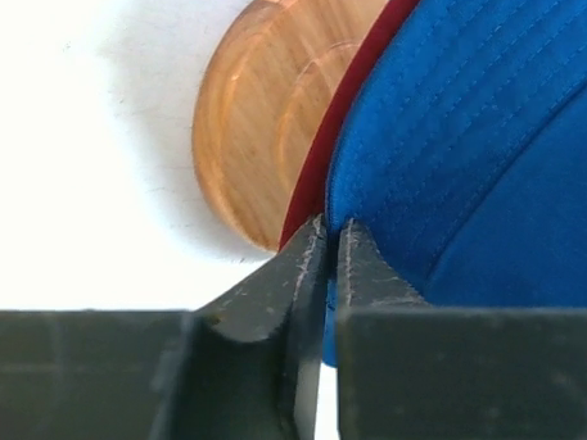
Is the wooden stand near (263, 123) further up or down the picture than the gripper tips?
The wooden stand near (263, 123) is further up in the picture.
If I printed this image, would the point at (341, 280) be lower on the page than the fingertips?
Yes.
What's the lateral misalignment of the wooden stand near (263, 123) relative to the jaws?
3.7 centimetres left, more or less.
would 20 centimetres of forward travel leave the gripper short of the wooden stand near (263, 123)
No.
